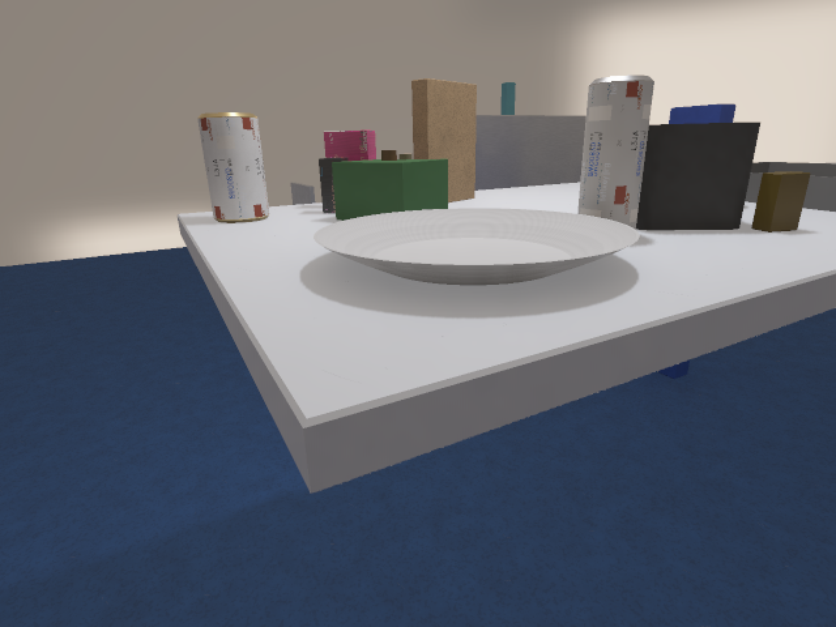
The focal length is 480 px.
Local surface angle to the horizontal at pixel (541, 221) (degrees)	29 degrees
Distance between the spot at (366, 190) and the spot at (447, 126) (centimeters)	21.3 centimetres
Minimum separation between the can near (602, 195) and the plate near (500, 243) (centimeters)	3.2 centimetres
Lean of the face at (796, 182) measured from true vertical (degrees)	0 degrees
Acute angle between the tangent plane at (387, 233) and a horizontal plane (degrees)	27 degrees
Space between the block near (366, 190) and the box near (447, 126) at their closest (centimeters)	6.5 centimetres
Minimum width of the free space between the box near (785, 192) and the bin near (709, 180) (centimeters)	0.9 centimetres
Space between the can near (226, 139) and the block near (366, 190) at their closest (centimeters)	9.0 centimetres
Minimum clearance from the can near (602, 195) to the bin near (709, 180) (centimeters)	1.1 centimetres
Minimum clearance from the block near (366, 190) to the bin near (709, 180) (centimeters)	18.4 centimetres
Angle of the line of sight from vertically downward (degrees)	71 degrees
